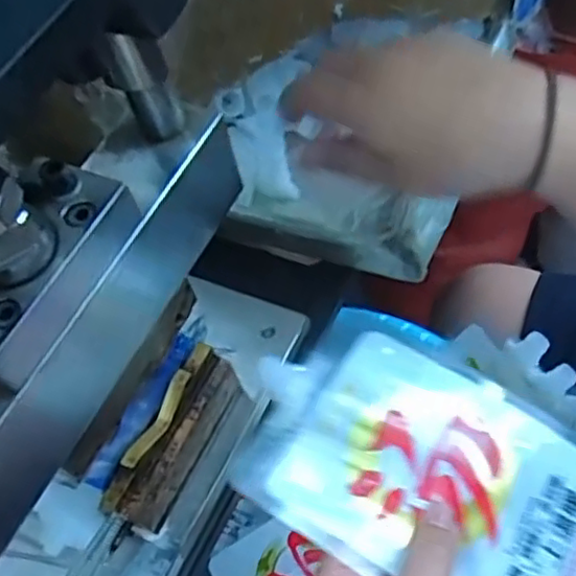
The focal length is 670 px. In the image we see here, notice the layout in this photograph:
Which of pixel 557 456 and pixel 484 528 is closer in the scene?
pixel 484 528

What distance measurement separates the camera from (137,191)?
0.311 meters

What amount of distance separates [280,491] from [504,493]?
0.364ft

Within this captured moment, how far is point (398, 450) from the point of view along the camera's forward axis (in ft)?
1.074

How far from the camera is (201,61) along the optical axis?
427 millimetres

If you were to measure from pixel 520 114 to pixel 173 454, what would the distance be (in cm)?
24.9

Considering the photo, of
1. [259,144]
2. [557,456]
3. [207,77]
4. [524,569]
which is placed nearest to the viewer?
[524,569]

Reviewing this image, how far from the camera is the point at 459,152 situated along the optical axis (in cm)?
33.9

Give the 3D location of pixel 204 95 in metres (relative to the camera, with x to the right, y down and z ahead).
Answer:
(-0.049, -0.116, 0.444)

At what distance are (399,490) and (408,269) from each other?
0.508 feet

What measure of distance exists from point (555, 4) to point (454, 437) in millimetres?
479

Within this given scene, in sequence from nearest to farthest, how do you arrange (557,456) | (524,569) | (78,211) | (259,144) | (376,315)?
(78,211), (524,569), (557,456), (259,144), (376,315)

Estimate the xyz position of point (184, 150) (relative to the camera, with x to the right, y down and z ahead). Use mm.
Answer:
(-43, -57, 305)

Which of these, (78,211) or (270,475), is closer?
(78,211)

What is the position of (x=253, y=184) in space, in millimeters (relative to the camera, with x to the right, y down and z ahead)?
(-21, -68, 475)

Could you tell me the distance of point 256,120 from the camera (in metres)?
0.495

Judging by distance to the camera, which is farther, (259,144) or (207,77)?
(259,144)

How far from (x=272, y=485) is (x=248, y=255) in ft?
0.801

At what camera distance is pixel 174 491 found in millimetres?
376

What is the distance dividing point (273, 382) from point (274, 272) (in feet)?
0.636

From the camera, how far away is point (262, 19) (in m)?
0.420

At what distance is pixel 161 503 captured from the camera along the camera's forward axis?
1.211 feet

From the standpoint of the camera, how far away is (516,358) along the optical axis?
52.7 cm
